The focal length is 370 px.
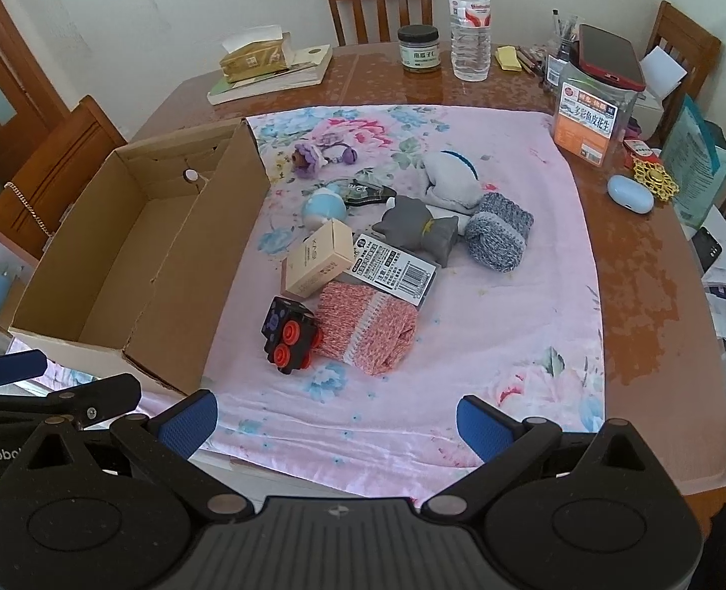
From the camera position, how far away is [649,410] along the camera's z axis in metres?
0.245

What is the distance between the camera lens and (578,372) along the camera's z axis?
0.274 m

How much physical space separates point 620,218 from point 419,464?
0.350m

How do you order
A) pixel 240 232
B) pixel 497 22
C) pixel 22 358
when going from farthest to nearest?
pixel 497 22, pixel 240 232, pixel 22 358

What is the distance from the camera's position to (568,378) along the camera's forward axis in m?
0.274

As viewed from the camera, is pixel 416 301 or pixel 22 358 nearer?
pixel 22 358

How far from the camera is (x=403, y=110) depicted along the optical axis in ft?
1.670

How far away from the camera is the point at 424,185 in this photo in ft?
1.364

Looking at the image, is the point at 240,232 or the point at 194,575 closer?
the point at 194,575

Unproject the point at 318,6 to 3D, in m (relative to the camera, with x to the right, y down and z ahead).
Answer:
(-0.149, -1.109, 1.113)

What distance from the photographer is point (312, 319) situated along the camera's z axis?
298 millimetres

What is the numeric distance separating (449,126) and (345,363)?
358mm

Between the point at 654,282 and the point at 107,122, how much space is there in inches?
40.76

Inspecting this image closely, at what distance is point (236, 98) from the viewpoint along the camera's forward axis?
0.631 m

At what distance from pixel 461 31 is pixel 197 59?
1.403 meters

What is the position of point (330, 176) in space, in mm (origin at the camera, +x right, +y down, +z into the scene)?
(-39, -147, 447)

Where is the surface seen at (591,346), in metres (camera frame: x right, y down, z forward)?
(0.203, 0.043, 0.284)

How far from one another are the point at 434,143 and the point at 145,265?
0.405m

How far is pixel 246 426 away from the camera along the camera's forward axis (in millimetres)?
294

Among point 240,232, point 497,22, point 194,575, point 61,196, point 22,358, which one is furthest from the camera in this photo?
point 497,22

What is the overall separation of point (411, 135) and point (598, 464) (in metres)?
0.477

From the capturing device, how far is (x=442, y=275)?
345mm

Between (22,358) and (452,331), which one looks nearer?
(22,358)
